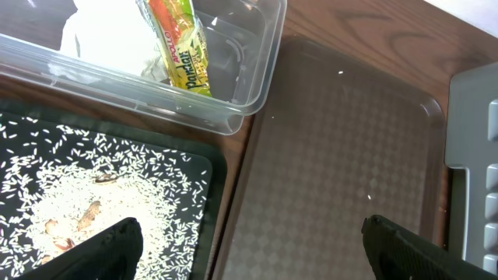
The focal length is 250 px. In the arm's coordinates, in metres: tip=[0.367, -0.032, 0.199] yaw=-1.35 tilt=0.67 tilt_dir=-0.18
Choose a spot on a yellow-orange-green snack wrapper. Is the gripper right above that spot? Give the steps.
Yellow-orange-green snack wrapper: pixel (183, 47)
Where the gripper would land: (196, 196)
Error right in the image ≈ -0.024 m
Error up in the image ≈ 0.160 m
Image right, in the arm's axes = (cos(yaw), sin(yaw)) = (cos(-1.35), sin(-1.35)) = (0.219, -0.976)
Image up, in the arm's axes = (-sin(yaw), cos(yaw)) = (0.976, 0.219)
Move = error right × image right + error up × image up = -0.024 × (0.219, -0.976) + 0.160 × (0.976, 0.219) = (0.151, 0.058) m
New position = tip + move = (0.367, -0.032) + (0.151, 0.058) = (0.518, 0.026) m
Length of the move = √(0.151² + 0.058²) = 0.162 m
Lined up (within 0.02 m)? 0.162 ≥ 0.02, so no
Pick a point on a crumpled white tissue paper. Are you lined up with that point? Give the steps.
Crumpled white tissue paper: pixel (101, 35)
Where the gripper would land: (196, 196)
Error right in the image ≈ -0.108 m
Error up in the image ≈ 0.170 m
Image right, in the arm's axes = (cos(yaw), sin(yaw)) = (cos(-1.35), sin(-1.35)) = (0.219, -0.976)
Image up, in the arm's axes = (-sin(yaw), cos(yaw)) = (0.976, 0.219)
Move = error right × image right + error up × image up = -0.108 × (0.219, -0.976) + 0.170 × (0.976, 0.219) = (0.142, 0.143) m
New position = tip + move = (0.367, -0.032) + (0.142, 0.143) = (0.509, 0.111) m
Length of the move = √(0.142² + 0.143²) = 0.202 m
Lined up (within 0.02 m)? 0.202 ≥ 0.02, so no
